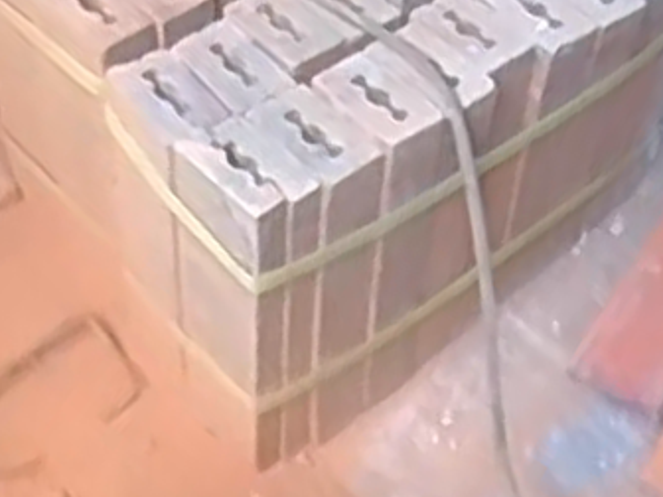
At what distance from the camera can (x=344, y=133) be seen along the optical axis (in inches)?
26.06

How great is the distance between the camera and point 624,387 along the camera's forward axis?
0.792m

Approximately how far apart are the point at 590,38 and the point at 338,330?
0.215m

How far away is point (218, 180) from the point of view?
2.124 feet

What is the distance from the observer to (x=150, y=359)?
853 millimetres

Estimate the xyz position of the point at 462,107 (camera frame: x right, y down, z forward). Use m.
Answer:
(0.066, -0.071, 0.674)

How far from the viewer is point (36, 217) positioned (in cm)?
92.4

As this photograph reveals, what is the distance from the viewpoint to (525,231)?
32.28 inches

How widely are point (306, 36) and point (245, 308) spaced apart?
0.480 ft

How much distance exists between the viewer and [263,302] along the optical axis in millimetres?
692

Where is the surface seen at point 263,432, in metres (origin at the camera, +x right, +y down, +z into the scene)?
(-0.039, 0.107, 0.798)

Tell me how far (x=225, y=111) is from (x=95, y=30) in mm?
90

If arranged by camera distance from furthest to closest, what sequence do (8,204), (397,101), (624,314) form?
(8,204) > (624,314) > (397,101)

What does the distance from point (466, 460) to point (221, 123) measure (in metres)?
0.282

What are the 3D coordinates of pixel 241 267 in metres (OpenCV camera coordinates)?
(-0.044, 0.009, 0.674)

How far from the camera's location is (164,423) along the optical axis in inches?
32.71

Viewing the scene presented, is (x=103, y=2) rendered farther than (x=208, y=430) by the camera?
No

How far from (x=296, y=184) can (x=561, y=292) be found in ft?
1.024

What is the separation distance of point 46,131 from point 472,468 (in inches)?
12.98

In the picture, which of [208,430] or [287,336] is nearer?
[287,336]

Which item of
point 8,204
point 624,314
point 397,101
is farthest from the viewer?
point 8,204

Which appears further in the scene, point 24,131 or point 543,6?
point 24,131

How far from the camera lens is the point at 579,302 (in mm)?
903
